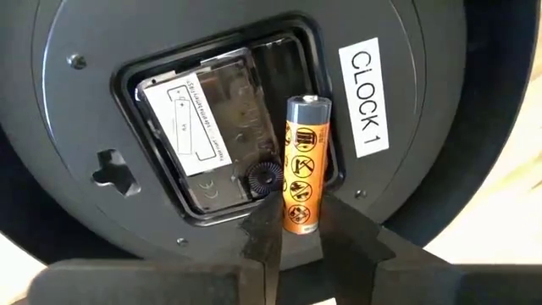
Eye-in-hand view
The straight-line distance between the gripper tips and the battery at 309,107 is 4.6 centimetres.
